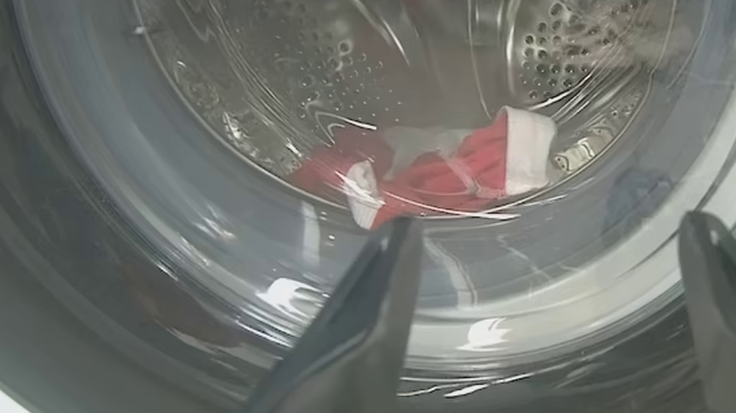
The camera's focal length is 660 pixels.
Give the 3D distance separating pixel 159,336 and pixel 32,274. About 2.4 inches
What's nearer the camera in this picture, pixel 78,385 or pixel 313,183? Pixel 78,385
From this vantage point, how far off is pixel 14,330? About 13.4 inches
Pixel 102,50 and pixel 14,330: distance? About 5.2 inches
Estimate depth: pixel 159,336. About 13.9 inches
